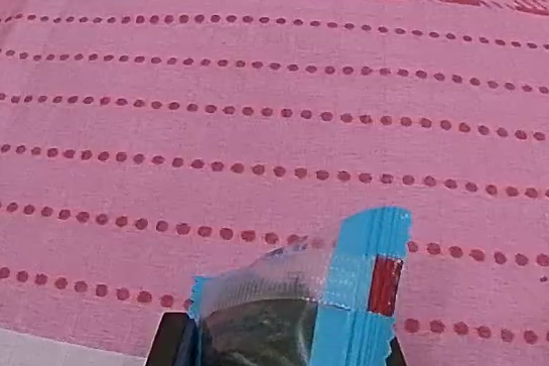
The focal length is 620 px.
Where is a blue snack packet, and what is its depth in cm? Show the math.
Location: (294, 332)
Endpoints: (197, 338), (392, 333)
Size in the image = √((392 − 197)² + (338 − 333)²) = 195 px
Actual size ≈ 3.5 cm
Depth = focal length × actual size / size in the image = 620 × 3.5 / 195 = 11.1 cm
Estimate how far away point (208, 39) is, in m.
0.193
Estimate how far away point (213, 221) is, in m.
0.149
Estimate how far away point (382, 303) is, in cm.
10.2
